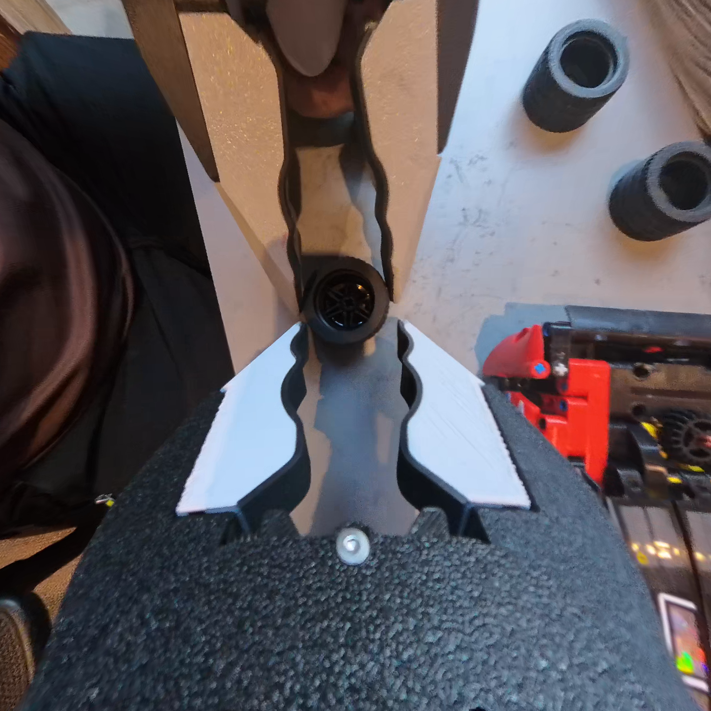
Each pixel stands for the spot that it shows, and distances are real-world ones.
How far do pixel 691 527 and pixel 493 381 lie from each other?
3.35 inches

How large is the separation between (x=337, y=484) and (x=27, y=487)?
0.260 m

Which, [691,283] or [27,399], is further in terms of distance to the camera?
[27,399]

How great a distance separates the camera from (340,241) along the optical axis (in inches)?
6.69

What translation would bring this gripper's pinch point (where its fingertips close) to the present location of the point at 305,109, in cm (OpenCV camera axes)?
(-2.3, -10.0, -1.5)

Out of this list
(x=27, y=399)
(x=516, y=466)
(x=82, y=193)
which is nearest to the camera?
(x=516, y=466)

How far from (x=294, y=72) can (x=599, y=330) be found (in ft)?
0.534

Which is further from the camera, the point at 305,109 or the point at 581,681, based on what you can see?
the point at 305,109

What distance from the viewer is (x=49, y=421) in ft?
0.713

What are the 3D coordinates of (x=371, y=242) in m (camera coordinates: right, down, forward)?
(0.009, -0.064, 0.170)

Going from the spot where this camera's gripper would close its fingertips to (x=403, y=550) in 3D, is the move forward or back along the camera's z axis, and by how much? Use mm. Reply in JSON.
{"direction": "back", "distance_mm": 102}

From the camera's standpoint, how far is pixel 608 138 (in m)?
0.173

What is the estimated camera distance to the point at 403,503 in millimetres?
163

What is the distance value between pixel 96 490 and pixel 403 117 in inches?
13.26

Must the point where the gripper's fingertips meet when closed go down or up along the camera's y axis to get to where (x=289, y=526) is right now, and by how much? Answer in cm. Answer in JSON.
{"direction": "down", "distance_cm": 4.7}

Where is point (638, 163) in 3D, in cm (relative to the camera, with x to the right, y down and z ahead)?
(16.3, -11.1, 17.2)

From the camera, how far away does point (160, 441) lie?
255mm

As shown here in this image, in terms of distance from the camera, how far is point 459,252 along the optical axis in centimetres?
17.0

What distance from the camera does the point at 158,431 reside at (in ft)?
0.834

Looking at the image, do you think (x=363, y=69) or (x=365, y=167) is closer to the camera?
(x=363, y=69)

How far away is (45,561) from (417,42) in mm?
571

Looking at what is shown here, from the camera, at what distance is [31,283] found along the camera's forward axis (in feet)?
0.638

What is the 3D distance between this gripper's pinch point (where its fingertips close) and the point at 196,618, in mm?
123

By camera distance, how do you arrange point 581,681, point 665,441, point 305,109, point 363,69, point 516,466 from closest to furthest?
point 581,681 → point 516,466 → point 363,69 → point 665,441 → point 305,109

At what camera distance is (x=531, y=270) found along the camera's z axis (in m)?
0.170

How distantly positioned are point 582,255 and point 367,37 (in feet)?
0.505

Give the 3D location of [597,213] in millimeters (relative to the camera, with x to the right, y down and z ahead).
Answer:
(138, -81, 171)
